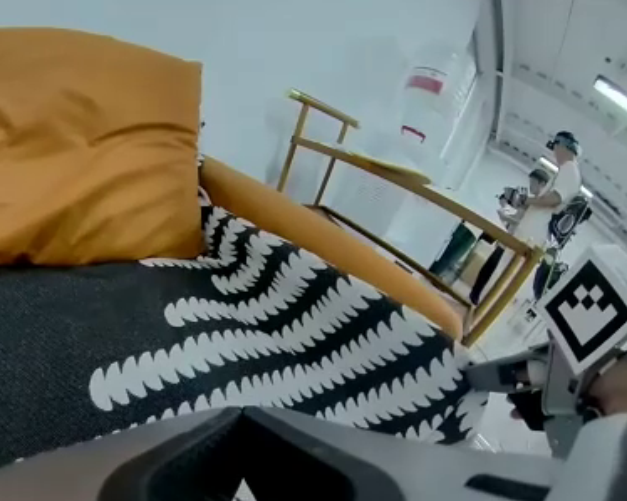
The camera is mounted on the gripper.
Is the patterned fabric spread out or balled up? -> The patterned fabric is spread out.
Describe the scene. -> A tilted view shows a plump orange cushion beside dark fabric with a white leaf-like pattern. Behind it are a wooden frame and a white wall, with people standing in a bright room on the right. Parts of a gripper and a black-and-white marker are visible near the edges.
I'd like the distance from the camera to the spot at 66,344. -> about 0.161m
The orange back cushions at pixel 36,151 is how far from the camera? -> about 0.188m
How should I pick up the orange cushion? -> Pinch a corner or edge firmly.
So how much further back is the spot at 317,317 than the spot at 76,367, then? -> about 0.161m
